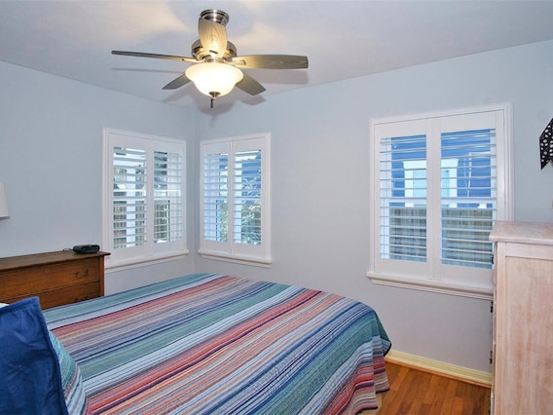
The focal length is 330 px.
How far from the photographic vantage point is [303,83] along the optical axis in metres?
3.24

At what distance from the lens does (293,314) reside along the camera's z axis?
6.28 feet

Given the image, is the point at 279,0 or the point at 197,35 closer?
the point at 279,0

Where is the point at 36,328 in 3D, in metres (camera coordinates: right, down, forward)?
(-0.59, 0.30, 0.81)

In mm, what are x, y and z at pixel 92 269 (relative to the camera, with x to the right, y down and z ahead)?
(-1621, 546, 2936)

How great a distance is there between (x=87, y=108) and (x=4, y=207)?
124 cm

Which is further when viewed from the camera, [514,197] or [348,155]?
[348,155]

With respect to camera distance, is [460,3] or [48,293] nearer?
[460,3]

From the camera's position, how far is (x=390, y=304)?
2983 mm

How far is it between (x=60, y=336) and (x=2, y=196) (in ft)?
5.05

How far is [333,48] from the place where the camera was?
249cm

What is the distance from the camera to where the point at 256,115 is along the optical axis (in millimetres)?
3730

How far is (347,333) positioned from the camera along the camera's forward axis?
1.81 m

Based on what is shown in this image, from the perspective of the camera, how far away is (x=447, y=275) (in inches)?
107

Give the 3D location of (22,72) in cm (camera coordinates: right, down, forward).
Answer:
(-213, -113, 278)

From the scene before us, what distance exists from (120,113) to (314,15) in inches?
93.2

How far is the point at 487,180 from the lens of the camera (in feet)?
8.40

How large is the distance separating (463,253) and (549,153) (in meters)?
0.90

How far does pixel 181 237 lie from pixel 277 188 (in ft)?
4.68

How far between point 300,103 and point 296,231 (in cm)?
131

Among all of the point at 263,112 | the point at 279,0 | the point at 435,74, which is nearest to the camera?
the point at 279,0

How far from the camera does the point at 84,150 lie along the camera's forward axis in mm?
3211

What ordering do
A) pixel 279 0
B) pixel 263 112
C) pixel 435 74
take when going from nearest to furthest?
pixel 279 0
pixel 435 74
pixel 263 112
